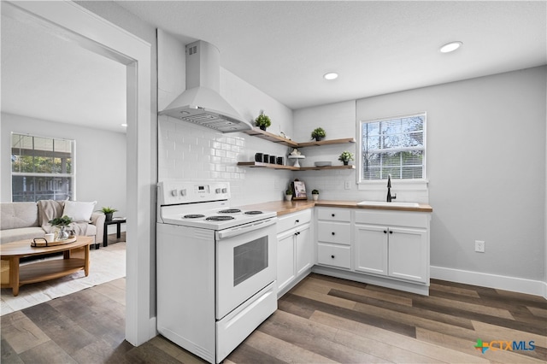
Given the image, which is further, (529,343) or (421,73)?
(421,73)

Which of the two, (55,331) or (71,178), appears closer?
(55,331)

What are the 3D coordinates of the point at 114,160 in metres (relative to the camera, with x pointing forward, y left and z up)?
(6.14, 3.94, 0.54)

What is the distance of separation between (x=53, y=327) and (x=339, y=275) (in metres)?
2.90

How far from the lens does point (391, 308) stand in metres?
2.38

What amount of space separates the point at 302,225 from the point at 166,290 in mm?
1600

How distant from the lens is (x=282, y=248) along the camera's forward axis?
2.54 m

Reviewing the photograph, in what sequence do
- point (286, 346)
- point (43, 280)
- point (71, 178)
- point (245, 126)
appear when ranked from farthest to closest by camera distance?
point (71, 178) > point (43, 280) > point (245, 126) > point (286, 346)

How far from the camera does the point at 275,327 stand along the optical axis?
2055mm

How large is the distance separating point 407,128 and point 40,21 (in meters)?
3.69

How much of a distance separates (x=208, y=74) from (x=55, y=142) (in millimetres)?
4947

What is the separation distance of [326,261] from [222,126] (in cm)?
208

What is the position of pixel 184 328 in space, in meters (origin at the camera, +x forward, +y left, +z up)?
(1.79, 0.64, -1.06)

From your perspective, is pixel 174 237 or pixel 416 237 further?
pixel 416 237

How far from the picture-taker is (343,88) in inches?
127

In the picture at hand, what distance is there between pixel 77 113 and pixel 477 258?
656 cm

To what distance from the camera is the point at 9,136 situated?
455 centimetres

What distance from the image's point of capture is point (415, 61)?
2.53 metres

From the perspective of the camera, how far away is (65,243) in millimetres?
3250

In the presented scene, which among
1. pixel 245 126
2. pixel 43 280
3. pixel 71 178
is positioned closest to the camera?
pixel 245 126

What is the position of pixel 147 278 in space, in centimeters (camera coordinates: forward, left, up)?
(189, 96, -74)

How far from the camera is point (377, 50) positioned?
2.32m

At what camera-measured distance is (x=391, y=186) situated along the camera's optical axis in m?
3.38
